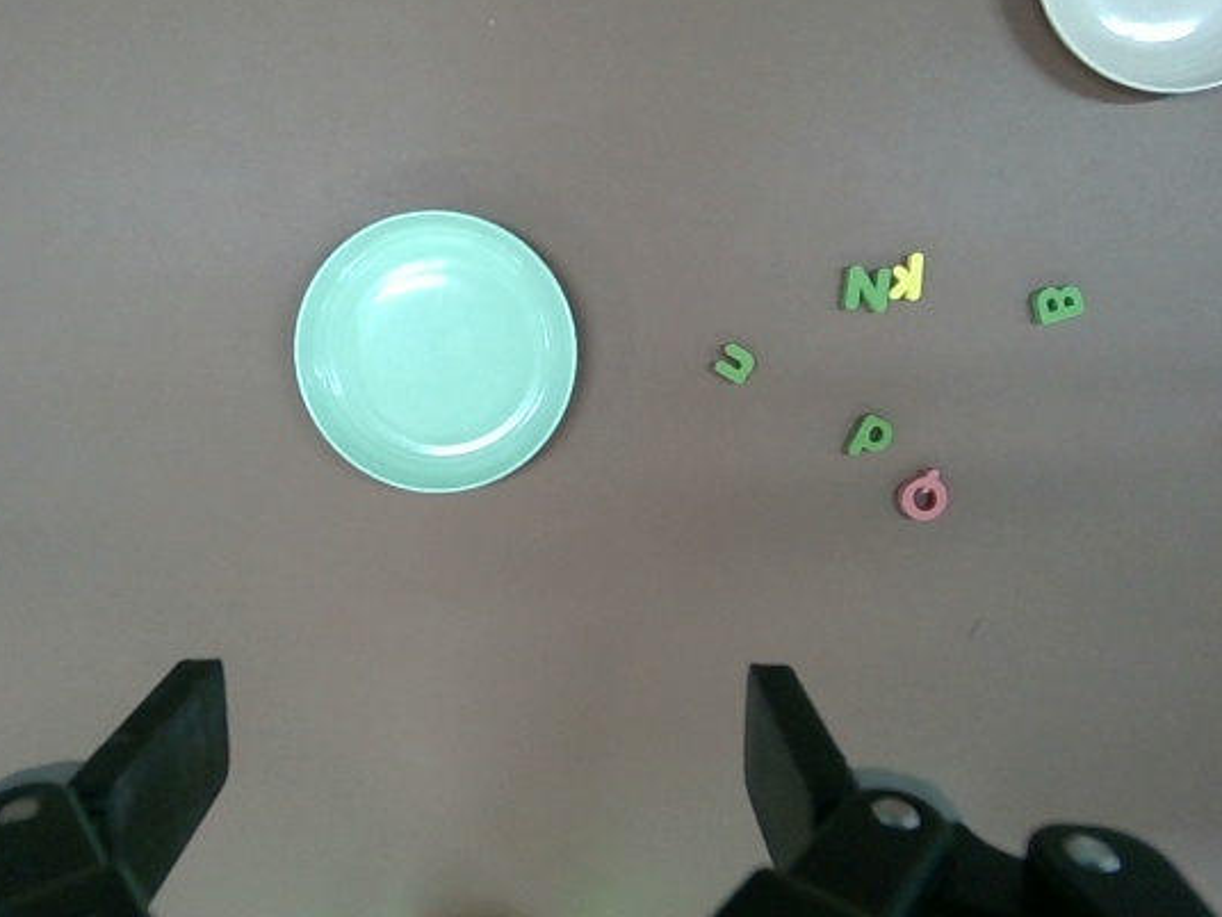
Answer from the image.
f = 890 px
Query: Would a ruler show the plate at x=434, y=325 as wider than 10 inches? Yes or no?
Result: No
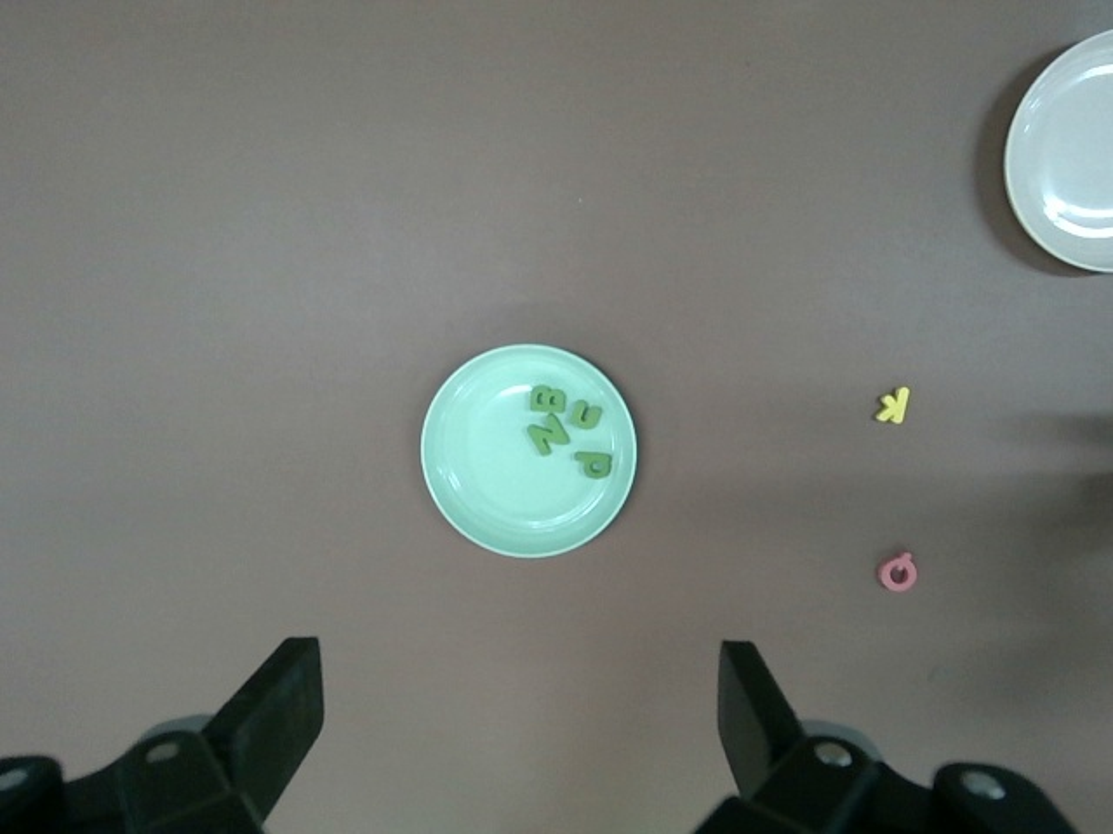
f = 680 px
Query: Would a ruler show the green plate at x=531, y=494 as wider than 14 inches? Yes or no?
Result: No
